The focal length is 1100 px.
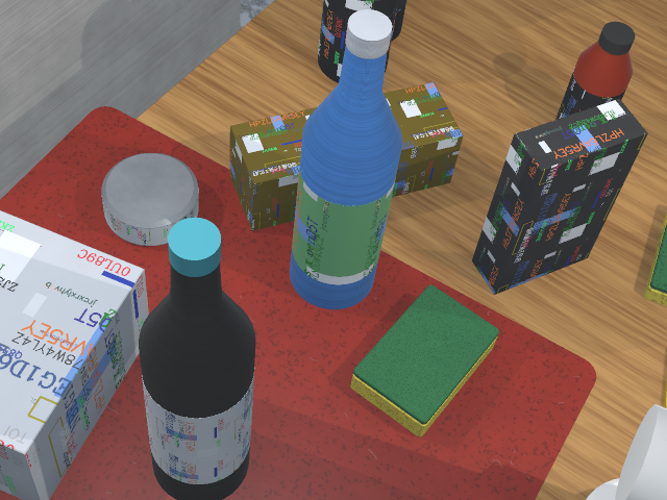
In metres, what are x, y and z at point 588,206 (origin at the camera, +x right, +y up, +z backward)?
(0.216, 0.037, -0.929)

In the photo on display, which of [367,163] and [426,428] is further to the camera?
[426,428]

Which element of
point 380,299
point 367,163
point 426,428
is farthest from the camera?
point 380,299

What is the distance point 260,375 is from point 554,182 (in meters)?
0.289

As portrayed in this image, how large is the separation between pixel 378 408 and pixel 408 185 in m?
0.229

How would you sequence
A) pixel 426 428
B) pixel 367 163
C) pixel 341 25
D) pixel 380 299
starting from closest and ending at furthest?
pixel 367 163 < pixel 426 428 < pixel 380 299 < pixel 341 25

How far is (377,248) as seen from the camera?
915 millimetres

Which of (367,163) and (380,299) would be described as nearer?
(367,163)

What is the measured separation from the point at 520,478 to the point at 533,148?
0.265m

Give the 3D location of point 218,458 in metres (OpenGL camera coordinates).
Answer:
(-0.082, -0.149, -0.787)

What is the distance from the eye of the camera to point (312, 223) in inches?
34.36

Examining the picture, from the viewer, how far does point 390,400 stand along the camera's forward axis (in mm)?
885

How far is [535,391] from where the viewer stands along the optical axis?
36.66 inches

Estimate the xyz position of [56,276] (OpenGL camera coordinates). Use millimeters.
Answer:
(-210, -20, -838)

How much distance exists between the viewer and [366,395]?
90.6cm

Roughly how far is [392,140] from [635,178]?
36.8 cm

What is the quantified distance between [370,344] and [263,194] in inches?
6.32

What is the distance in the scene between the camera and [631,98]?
1.141 meters

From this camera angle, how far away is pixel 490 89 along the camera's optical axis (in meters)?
1.131

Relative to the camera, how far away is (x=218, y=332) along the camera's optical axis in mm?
679

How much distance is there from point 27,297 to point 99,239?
0.164 metres

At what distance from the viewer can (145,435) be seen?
2.879 feet
